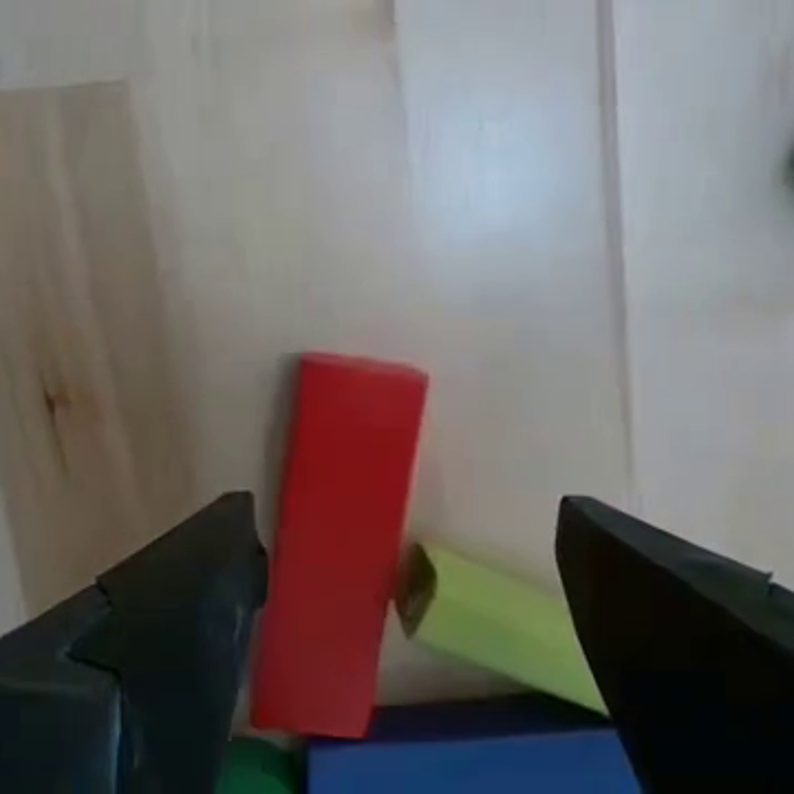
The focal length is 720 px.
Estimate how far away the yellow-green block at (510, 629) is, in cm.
13.6
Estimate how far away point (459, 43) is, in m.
0.138
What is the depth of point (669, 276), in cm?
15.0
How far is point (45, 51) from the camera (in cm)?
13.1
